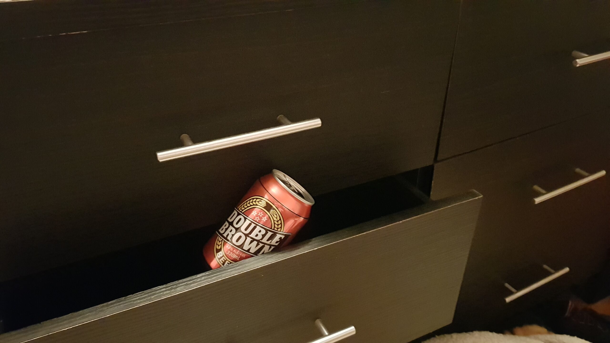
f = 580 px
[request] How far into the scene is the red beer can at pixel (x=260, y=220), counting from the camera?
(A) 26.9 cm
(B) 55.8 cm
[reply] B
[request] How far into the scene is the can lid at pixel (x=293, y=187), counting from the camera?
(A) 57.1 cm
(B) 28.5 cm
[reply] A
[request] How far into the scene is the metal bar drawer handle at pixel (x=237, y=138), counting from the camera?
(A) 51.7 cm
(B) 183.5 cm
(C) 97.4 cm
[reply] A
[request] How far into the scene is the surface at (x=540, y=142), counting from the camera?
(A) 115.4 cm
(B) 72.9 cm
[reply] B
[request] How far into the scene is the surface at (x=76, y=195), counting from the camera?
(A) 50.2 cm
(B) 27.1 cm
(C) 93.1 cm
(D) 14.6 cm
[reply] A
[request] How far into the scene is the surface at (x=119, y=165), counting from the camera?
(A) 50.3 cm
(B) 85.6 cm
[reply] A
